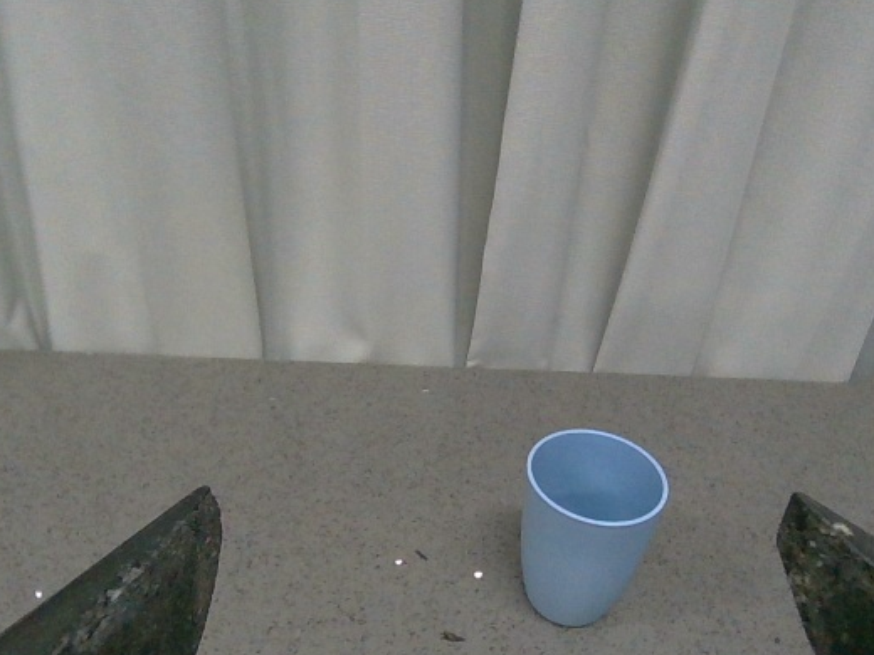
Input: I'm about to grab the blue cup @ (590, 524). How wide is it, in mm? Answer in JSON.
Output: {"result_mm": 73}
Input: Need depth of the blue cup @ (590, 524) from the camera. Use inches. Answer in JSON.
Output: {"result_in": 13.6}
